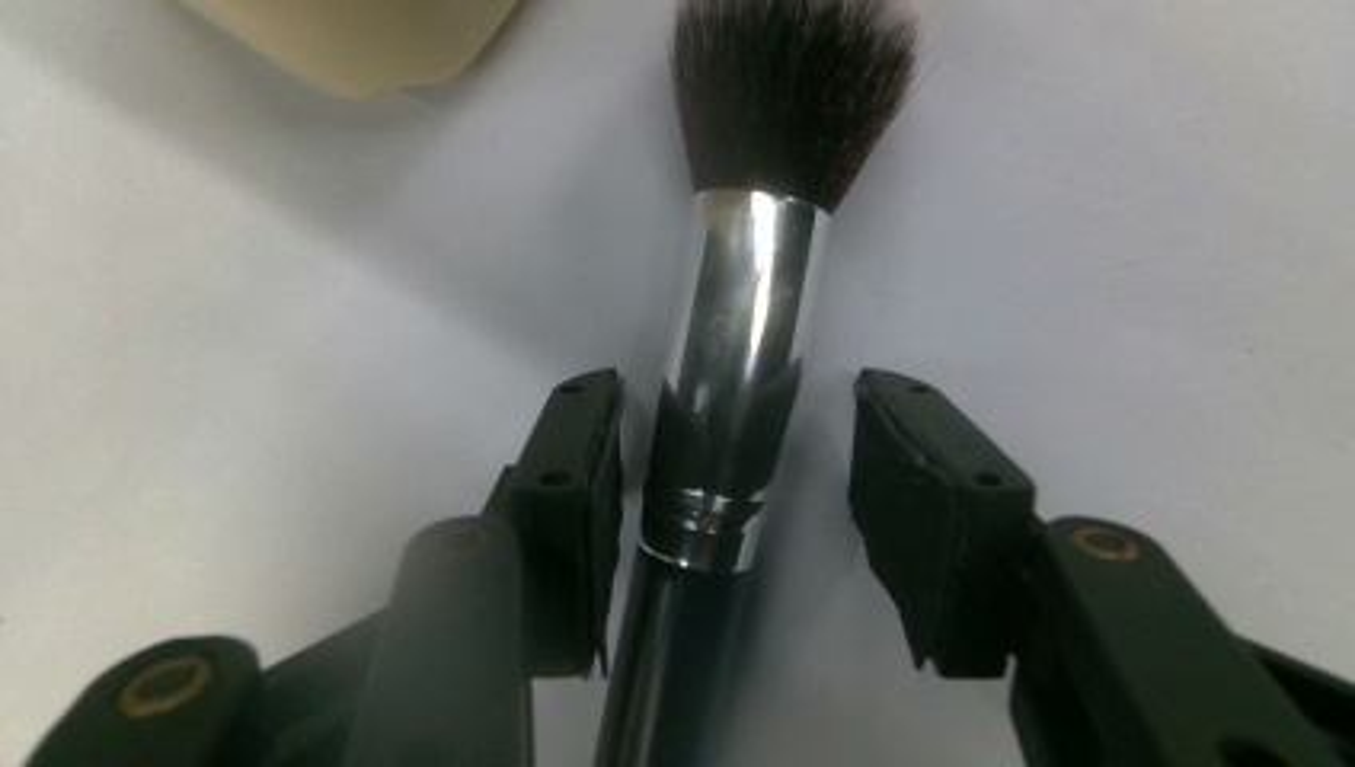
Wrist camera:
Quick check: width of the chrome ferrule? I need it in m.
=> 0.018
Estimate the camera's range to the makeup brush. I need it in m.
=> 0.086
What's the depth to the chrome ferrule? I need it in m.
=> 0.094
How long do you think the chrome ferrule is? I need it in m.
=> 0.051
